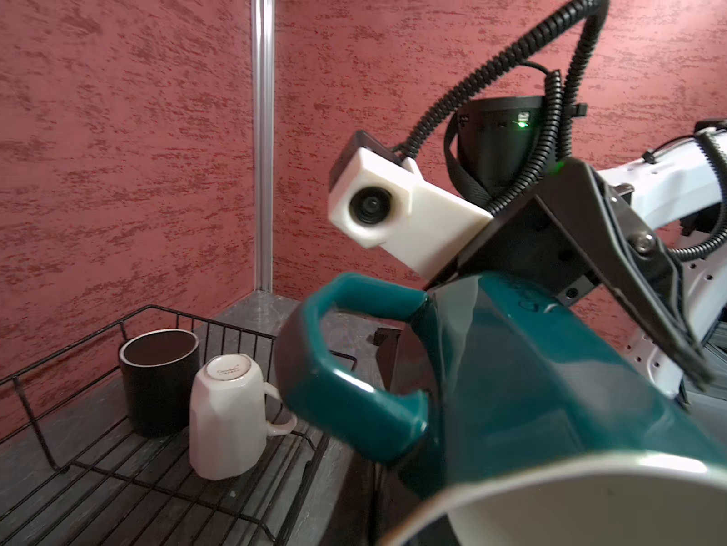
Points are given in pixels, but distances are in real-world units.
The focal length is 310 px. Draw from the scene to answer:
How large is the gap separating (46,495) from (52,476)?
0.058ft

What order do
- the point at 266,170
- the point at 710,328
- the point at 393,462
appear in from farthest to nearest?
the point at 266,170 → the point at 710,328 → the point at 393,462

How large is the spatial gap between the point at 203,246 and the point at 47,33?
362 millimetres

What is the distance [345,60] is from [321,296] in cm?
74.2

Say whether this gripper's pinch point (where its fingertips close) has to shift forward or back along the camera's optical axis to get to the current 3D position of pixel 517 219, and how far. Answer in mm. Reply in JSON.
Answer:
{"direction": "forward", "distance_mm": 41}

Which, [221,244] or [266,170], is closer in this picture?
[221,244]

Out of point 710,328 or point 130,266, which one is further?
point 130,266

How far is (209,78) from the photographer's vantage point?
23.72 inches

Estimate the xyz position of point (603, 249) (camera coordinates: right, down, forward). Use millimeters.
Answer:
(80, -8, 96)

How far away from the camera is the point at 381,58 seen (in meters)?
0.651

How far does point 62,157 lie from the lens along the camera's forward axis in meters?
0.416

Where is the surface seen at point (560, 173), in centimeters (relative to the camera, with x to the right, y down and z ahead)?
(8.3, -3.9, 12.1)

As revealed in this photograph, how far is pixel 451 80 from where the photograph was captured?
0.621 meters

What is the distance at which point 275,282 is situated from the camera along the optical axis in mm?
904

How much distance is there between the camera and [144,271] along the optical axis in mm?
558

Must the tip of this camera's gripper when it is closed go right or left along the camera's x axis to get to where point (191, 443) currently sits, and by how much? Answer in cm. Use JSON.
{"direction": "left", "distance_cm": 19.6}

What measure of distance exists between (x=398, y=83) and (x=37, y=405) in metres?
0.781

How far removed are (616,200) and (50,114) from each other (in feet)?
1.875

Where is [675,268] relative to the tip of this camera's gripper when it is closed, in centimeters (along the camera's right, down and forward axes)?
(11.6, -5.2, 1.7)

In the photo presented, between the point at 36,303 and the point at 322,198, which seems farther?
the point at 322,198

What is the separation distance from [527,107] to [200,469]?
1.488 feet

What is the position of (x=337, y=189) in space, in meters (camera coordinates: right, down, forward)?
(-0.011, -0.036, 0.144)

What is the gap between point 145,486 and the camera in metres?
0.364

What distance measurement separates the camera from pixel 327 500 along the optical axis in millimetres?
377

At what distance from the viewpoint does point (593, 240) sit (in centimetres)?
10.0

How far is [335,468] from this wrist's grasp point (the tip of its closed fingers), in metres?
0.376

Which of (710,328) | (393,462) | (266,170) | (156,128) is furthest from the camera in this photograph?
(266,170)
